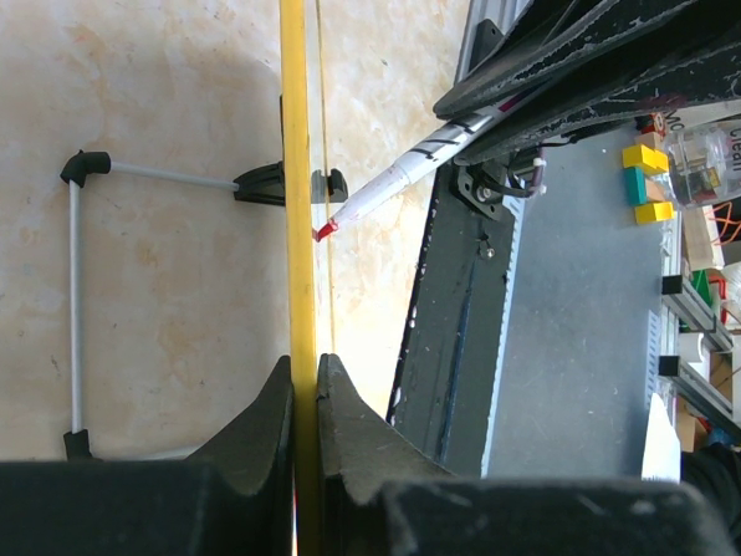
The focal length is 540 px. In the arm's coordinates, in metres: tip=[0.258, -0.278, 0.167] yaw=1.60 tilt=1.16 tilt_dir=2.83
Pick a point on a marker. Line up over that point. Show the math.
Marker: at (427, 156)
Spot straight below the gripper: (121, 377)
Gap right in the picture ≈ 0.038 m
Gap up in the picture ≈ 0.069 m
Picture right, in the arm's axes = (cos(yaw), sin(yaw)) = (cos(1.60), sin(1.60)) = (-0.029, 1.000)
Picture up, in the arm's axes = (-sin(yaw), cos(yaw)) = (-1.000, -0.029)
Move = gap right * picture right + gap up * picture up = 0.038 * (-0.029, 1.000) + 0.069 * (-1.000, -0.029) = (-0.070, 0.036) m
New position = tip + move = (0.258, -0.278) + (-0.070, 0.036) = (0.188, -0.242) m
Distance to move = sqrt((-0.070)^2 + 0.036^2) = 0.079 m
Lined up to begin with (within 0.02 m)? 0.079 >= 0.02, so no
